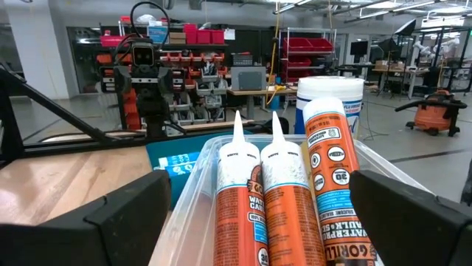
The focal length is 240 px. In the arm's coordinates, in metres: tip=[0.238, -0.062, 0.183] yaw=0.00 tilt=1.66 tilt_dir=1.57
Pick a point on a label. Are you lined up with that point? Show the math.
Label: pixel (241, 250)
Spot straight below the gripper: below the picture
Offset right in the picture ≈ -0.009 m
Offset up in the picture ≈ 0.061 m
Picture right, in the arm's axes = (cos(yaw), sin(yaw)) = (cos(0.00), sin(0.00)) = (1.000, 0.000)
Picture up, in the arm's axes = (-sin(yaw), cos(yaw)) = (0.000, 1.000)
Move = offset right × picture right + offset up × picture up = -0.009 × (1.000, 0.000) + 0.061 × (0.000, 1.000) = (-0.009, 0.061) m
Target = tip + move = (0.238, -0.062) + (-0.009, 0.061) = (0.229, -0.001) m
Length of the move = √((-0.009)² + 0.061²) = 0.062 m
Lined up (within 0.02 m)? 0.062 ≥ 0.02, so no
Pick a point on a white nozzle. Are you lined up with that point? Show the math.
White nozzle: pixel (238, 133)
Spot straight below the gripper: below the picture
Offset right in the picture ≈ -0.011 m
Offset up in the picture ≈ 0.169 m
Picture right, in the arm's axes = (cos(yaw), sin(yaw)) = (cos(0.00), sin(0.00)) = (1.000, 0.000)
Picture up, in the arm's axes = (-sin(yaw), cos(yaw)) = (0.000, 1.000)
Move = offset right × picture right + offset up × picture up = -0.011 × (1.000, 0.000) + 0.169 × (0.000, 1.000) = (-0.011, 0.169) m
Target = tip + move = (0.238, -0.062) + (-0.011, 0.169) = (0.227, 0.107) m
Length of the move = √((-0.011)² + 0.169²) = 0.169 m
Lined up (within 0.02 m)? 0.169 ≥ 0.02, so no
